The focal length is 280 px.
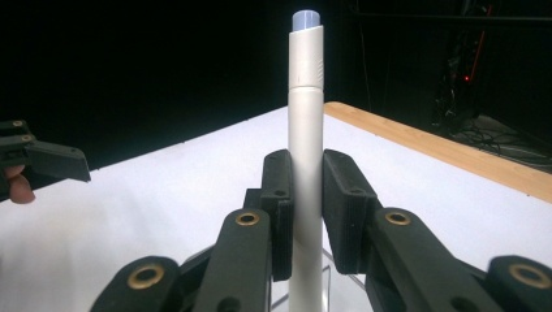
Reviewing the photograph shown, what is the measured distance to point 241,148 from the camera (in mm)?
444

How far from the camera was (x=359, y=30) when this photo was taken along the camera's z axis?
1.258 meters

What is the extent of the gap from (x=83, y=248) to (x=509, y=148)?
1985 millimetres

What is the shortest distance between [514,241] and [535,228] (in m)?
0.033

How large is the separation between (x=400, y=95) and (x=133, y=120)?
135.2cm

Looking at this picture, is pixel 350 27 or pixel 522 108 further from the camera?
pixel 522 108

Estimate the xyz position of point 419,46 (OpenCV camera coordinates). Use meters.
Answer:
(0.715, -0.544, 1.394)

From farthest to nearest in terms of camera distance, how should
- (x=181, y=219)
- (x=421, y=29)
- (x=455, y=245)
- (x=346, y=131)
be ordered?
1. (x=421, y=29)
2. (x=346, y=131)
3. (x=181, y=219)
4. (x=455, y=245)

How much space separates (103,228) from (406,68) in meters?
1.533

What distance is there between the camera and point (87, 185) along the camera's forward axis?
382mm

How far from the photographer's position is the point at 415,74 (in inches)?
57.20

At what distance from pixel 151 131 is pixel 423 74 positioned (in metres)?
1.351

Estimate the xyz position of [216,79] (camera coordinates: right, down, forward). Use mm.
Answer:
(-157, -203, 757)

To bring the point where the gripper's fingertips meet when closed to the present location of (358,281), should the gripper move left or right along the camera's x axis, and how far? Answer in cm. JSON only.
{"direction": "right", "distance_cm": 5.8}

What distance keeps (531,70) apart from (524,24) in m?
0.828

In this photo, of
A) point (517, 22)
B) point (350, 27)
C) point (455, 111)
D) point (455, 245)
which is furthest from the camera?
point (455, 111)

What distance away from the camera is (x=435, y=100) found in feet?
4.939

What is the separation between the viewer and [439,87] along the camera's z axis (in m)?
1.496

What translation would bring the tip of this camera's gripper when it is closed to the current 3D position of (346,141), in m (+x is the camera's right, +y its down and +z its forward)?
(0.102, -0.029, 0.328)

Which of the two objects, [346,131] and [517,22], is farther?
[517,22]

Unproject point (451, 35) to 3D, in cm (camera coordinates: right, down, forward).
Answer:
(99.8, -68.4, 159.7)

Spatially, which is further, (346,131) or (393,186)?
(346,131)

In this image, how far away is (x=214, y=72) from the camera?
0.746m

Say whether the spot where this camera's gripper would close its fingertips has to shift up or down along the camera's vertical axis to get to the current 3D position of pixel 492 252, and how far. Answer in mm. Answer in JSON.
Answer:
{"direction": "down", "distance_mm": 79}

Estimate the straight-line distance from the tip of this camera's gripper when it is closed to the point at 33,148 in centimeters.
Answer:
19.7

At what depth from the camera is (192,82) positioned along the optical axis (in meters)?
0.713

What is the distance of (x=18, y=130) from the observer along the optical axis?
210mm
